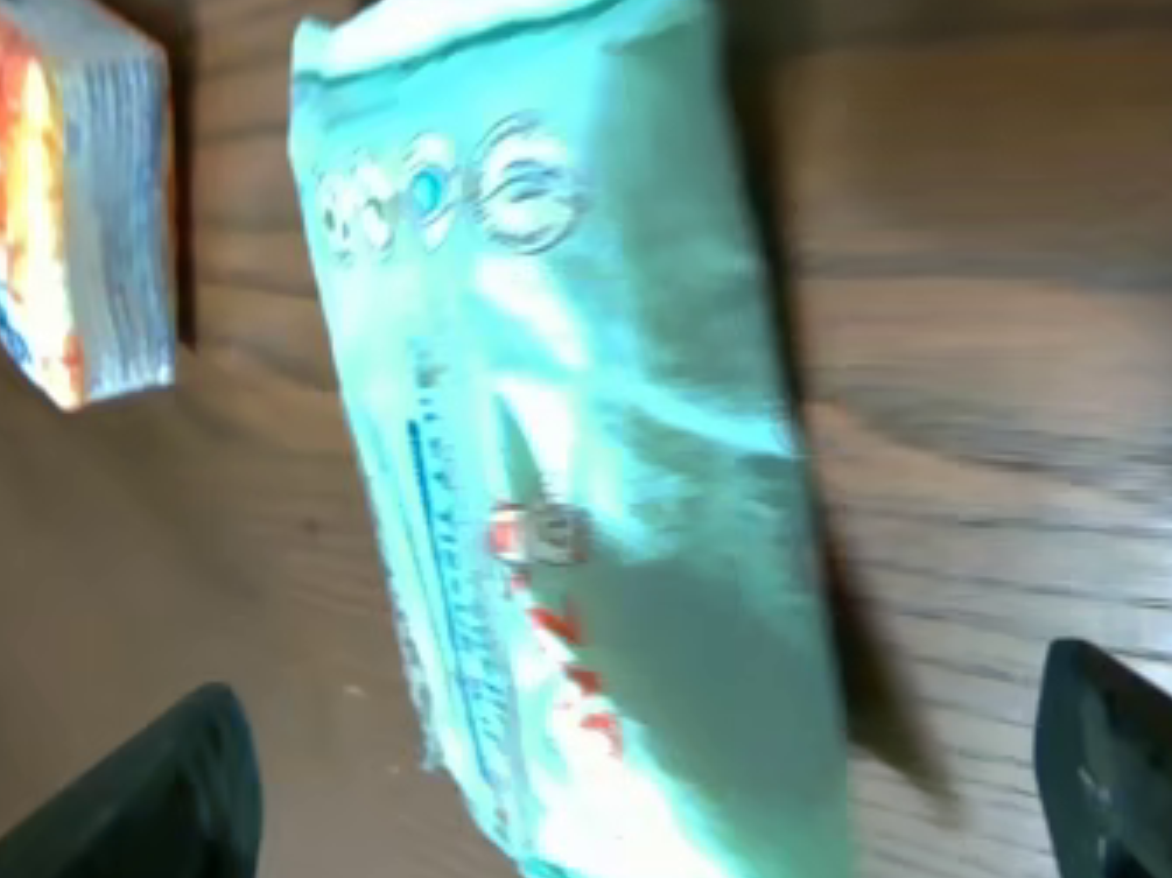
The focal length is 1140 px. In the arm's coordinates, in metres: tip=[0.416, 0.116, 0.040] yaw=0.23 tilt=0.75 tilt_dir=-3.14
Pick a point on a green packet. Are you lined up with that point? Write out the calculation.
Green packet: pixel (509, 127)
Going straight down, the gripper lands at: (913, 559)
Error right in the picture ≈ -0.040 m
Error up in the picture ≈ 0.048 m
Picture right, in the arm's axes = (cos(yaw), sin(yaw)) = (cos(0.23), sin(0.23)) = (0.974, 0.228)
Picture up, in the arm's axes = (-sin(yaw), cos(yaw)) = (-0.228, 0.974)
Move = error right × picture right + error up × picture up = -0.040 × (0.974, 0.228) + 0.048 × (-0.228, 0.974) = (-0.050, 0.038) m
Target = tip + move = (0.416, 0.116) + (-0.050, 0.038) = (0.366, 0.154) m
Distance to move = √((-0.050)² + 0.038²) = 0.063 m
Lined up (within 0.02 m)? 0.063 ≥ 0.02, so no
